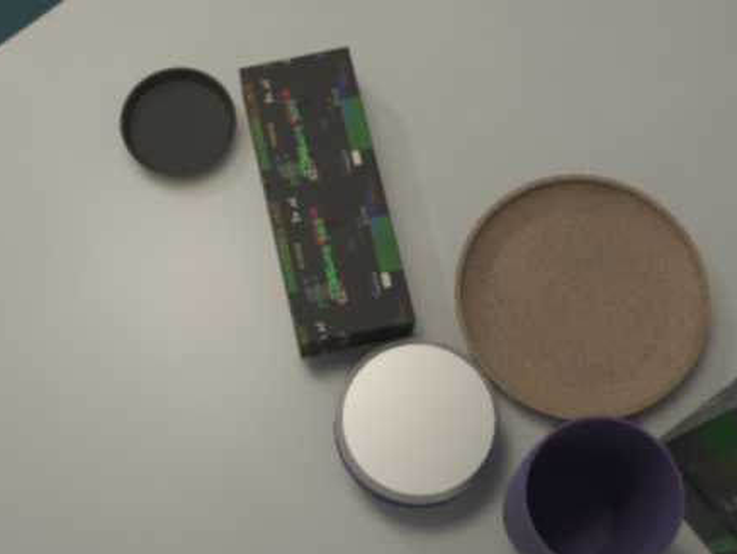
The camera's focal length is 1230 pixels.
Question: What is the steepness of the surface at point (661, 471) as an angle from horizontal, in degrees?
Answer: 88 degrees.

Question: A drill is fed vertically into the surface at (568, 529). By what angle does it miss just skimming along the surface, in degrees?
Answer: 90 degrees.

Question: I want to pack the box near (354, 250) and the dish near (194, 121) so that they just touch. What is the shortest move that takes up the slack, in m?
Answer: 0.006 m.

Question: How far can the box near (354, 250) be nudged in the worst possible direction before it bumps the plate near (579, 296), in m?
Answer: 0.025 m.

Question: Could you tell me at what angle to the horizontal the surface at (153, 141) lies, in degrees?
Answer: 0 degrees.

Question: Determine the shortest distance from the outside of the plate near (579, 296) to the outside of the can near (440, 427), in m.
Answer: 0.004 m.

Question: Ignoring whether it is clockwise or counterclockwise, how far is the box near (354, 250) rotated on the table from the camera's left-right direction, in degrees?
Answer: 77 degrees.

